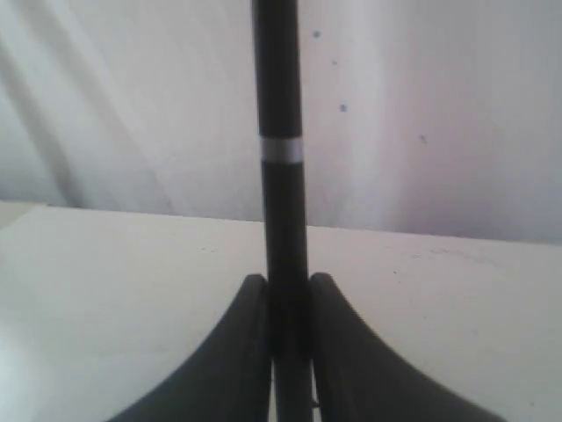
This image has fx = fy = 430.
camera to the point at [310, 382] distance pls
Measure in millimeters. Approximately 106 mm.
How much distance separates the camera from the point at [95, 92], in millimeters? Approximately 909 mm.
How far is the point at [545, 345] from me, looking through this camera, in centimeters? Approximately 37.9 cm.
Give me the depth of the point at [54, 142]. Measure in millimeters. Approximately 1145 mm.
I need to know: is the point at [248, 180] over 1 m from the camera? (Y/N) N.
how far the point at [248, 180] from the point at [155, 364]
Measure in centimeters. Approximately 38.5 cm.
